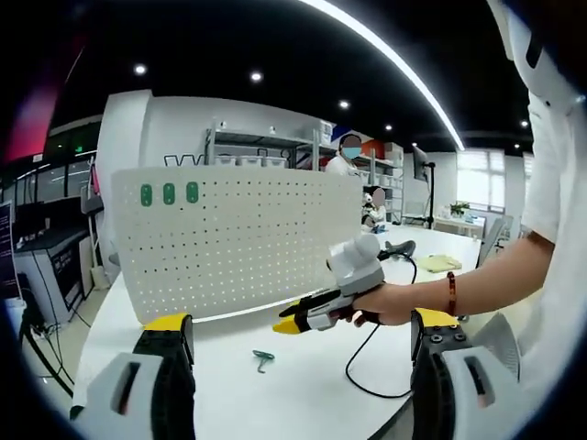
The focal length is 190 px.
Depth check: which is nearer the camera, the surface at column 254, row 121 or the surface at column 225, row 379? surface at column 225, row 379
quick check: the surface at column 345, row 311 or the surface at column 233, row 147 closer to cam? surface at column 345, row 311
I'm wondering how far the surface at column 233, row 147 is from the surface at column 263, row 339. Use cm. Number only. 280.1
Please verify whether the lens is less than 95 cm from the surface at column 190, row 122. No.
Identify whichever of the surface at column 459, row 288 and the surface at column 263, row 339 lies farther from the camera. surface at column 263, row 339
What is the distance between the surface at column 459, row 288 and the surface at column 190, row 122, measured point to point? Use cm. Number only. 312.3
